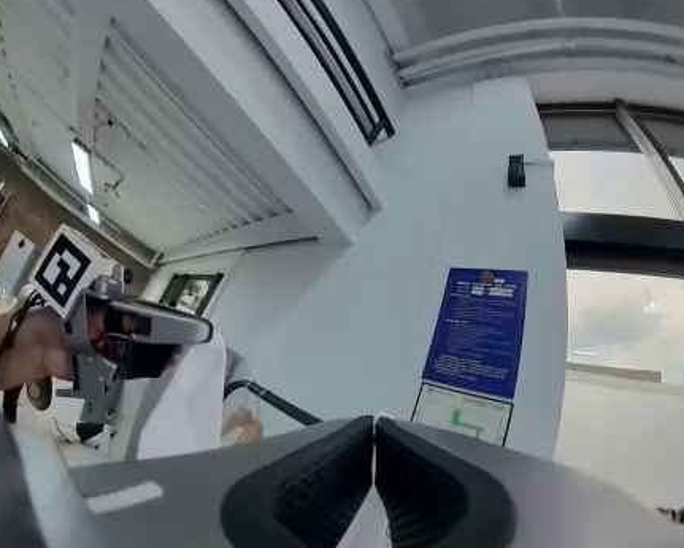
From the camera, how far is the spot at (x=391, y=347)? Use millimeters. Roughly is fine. 863
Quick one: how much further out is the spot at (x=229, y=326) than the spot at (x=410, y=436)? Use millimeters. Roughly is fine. 1611
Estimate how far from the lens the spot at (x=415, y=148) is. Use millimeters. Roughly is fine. 1677
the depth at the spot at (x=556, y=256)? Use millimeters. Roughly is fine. 668
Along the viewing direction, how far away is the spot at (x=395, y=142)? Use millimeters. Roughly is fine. 1928
